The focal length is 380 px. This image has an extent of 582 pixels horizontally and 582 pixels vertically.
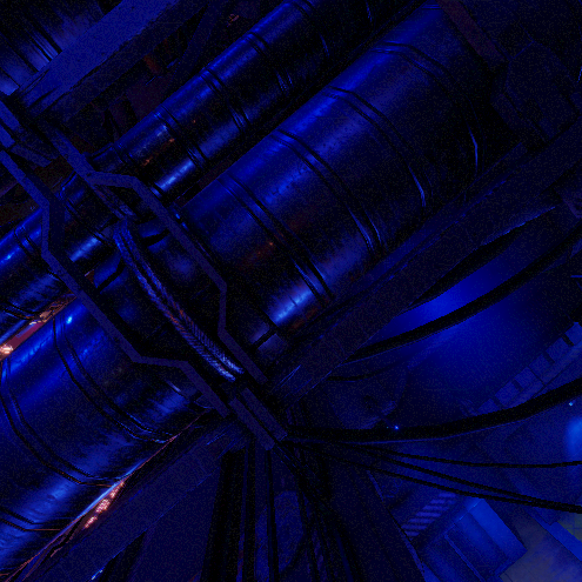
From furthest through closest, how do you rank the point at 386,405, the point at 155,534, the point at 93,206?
the point at 386,405, the point at 155,534, the point at 93,206

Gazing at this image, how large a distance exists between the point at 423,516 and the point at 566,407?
688cm

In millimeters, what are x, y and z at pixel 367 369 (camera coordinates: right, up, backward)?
(2729, -2836, -13977)

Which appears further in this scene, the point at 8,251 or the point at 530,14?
the point at 8,251

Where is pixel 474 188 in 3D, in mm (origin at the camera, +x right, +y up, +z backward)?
(7069, 4002, -14937)

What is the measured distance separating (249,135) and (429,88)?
1617 mm

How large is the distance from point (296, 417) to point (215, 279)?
4.24 m

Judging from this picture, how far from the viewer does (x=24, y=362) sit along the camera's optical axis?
249 cm

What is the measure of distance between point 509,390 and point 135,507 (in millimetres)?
15995

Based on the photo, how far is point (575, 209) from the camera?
2470 mm

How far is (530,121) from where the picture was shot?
2.27m

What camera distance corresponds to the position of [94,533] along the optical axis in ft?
7.04

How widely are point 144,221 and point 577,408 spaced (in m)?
18.0

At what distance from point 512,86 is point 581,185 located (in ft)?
2.33

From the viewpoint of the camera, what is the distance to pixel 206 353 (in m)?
2.26

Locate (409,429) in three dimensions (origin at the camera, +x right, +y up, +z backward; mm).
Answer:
(1005, -1182, -3334)

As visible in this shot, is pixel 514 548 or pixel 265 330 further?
pixel 514 548

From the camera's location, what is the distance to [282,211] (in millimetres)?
2412

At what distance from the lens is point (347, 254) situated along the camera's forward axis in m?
2.58

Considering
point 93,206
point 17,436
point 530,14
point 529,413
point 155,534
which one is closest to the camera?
point 17,436

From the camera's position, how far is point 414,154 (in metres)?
2.48

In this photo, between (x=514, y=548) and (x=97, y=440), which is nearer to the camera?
(x=97, y=440)

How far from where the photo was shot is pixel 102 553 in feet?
7.07
